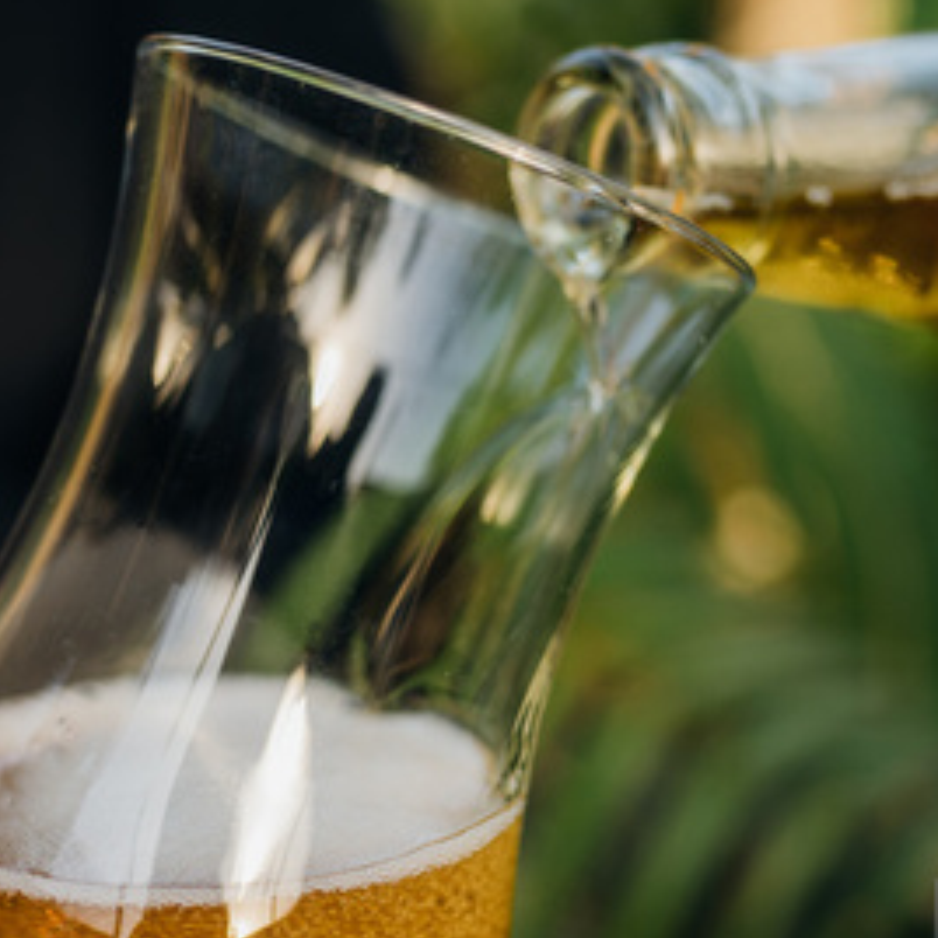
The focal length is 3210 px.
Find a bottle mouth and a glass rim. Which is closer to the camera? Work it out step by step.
Bottle mouth: pixel (610, 120), depth ~ 38.7 cm
Glass rim: pixel (460, 131), depth ~ 34.1 cm
Depths: 34.1 < 38.7
Closer: glass rim
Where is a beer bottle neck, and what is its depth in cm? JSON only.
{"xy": [845, 117], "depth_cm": 39.4}
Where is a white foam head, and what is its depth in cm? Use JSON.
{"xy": [197, 789], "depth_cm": 34.8}
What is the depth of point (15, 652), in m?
0.36
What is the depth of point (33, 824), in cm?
34.9
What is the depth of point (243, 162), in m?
0.35
